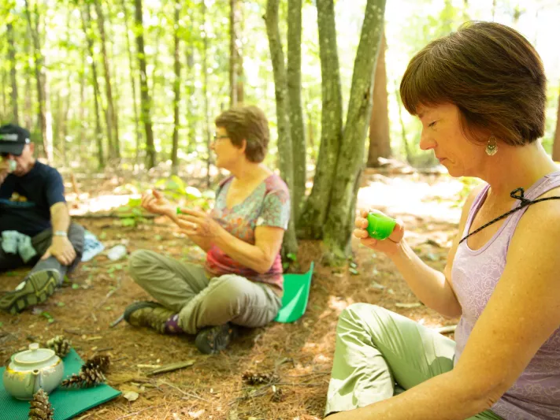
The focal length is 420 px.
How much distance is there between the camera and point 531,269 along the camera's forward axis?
41.2 inches

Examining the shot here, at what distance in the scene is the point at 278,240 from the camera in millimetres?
2768

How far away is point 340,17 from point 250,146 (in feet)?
37.9

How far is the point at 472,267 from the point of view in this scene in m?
1.38

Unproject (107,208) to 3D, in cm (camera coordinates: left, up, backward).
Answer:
(261, 2, -645)

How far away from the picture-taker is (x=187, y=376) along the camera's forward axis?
2.42 m

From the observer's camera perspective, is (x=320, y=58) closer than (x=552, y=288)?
No

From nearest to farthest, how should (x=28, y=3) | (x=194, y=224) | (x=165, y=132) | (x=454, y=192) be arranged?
(x=194, y=224) → (x=454, y=192) → (x=28, y=3) → (x=165, y=132)

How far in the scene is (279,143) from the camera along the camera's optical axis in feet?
12.3

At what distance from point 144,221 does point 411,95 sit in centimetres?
482

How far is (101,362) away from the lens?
93.2 inches

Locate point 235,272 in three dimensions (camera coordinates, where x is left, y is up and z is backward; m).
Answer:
(0.30, -0.42, -2.89)

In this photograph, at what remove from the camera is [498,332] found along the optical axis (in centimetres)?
105

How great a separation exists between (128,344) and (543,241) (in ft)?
8.29

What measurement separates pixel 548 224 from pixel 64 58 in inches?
815

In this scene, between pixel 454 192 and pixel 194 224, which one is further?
pixel 454 192

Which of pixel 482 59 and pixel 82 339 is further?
pixel 82 339

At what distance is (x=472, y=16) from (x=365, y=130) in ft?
41.4

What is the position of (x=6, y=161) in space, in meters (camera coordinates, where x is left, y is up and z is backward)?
(2.32, 0.41, -3.62)

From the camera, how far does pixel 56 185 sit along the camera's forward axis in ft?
12.5

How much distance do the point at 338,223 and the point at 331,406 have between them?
7.58ft

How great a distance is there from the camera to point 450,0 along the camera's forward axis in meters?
12.8

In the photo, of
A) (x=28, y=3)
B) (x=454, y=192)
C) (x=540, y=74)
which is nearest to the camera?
(x=540, y=74)
